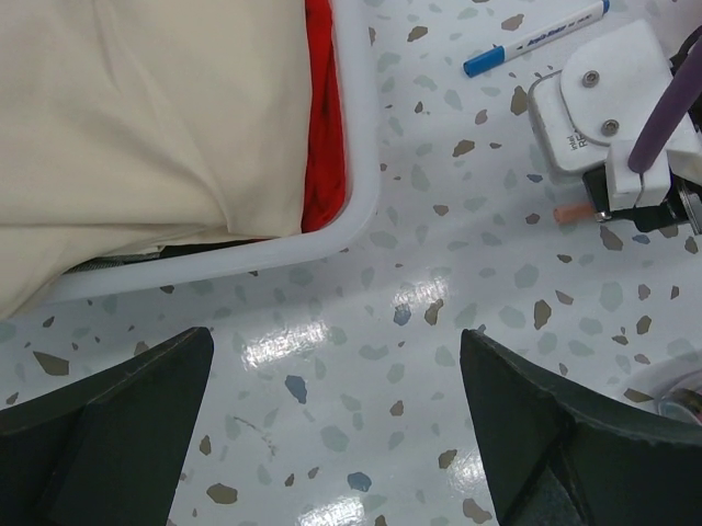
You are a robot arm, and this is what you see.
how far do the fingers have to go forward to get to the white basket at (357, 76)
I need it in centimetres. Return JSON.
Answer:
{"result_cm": 14.4}
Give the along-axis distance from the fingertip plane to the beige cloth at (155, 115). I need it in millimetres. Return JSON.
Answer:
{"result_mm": 92}
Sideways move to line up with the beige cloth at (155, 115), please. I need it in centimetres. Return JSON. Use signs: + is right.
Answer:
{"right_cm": -7.9}
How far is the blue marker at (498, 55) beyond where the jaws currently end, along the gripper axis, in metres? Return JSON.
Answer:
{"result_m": 0.259}
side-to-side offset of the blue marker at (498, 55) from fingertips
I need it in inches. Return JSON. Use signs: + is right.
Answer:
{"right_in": 4.7}
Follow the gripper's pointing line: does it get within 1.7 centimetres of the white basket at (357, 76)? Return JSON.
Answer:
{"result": false}
